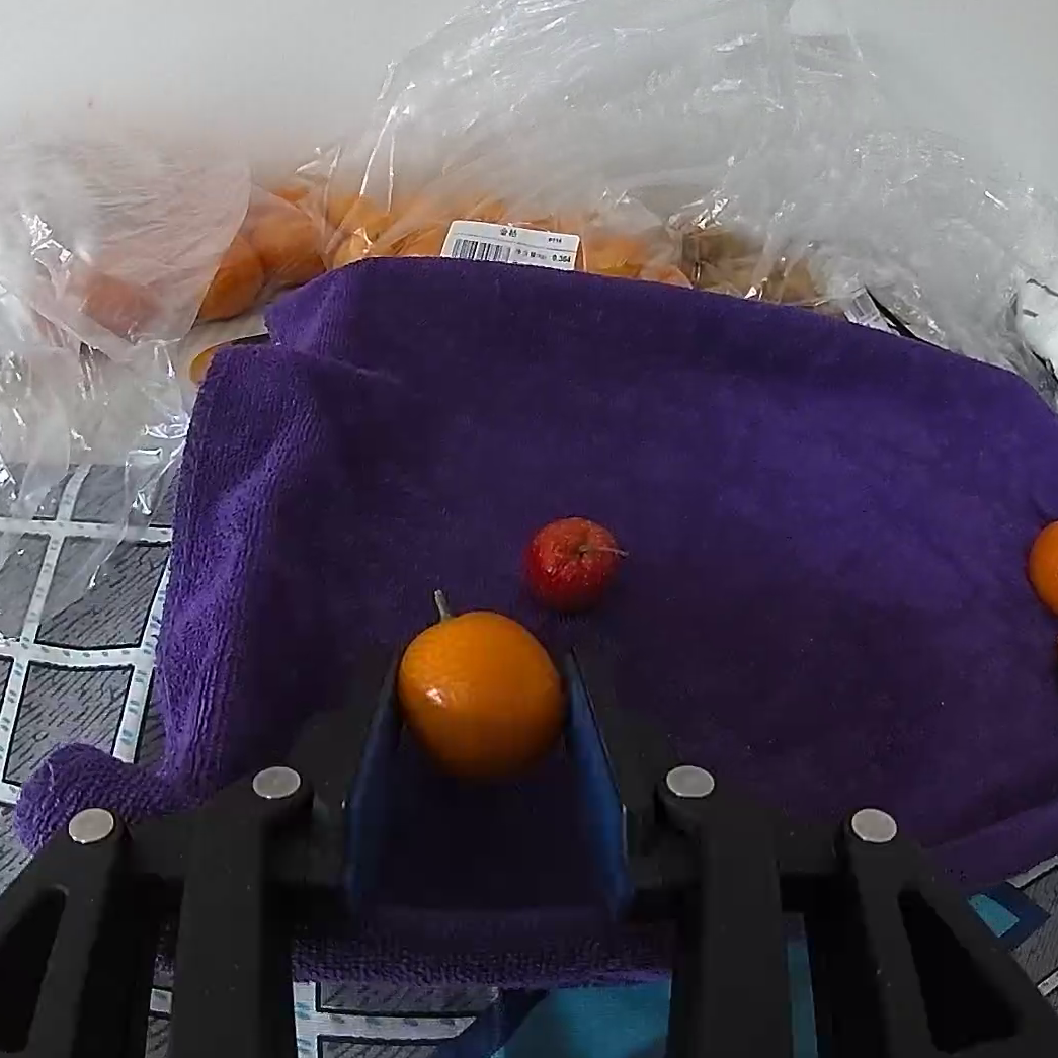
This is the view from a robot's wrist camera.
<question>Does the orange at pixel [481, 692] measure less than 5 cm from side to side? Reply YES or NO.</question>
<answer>YES</answer>
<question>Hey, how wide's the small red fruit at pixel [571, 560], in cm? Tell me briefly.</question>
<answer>2.1 cm wide.</answer>
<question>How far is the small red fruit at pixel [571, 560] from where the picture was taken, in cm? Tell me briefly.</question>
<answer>Depth: 14.4 cm.</answer>
